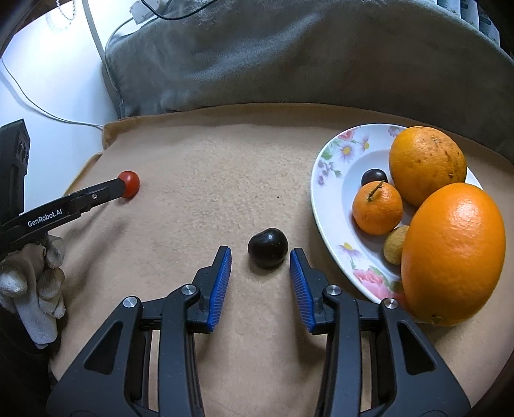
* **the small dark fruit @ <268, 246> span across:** 2.6 cm
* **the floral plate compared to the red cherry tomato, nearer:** The floral plate
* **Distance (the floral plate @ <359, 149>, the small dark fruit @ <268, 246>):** 11.7 cm
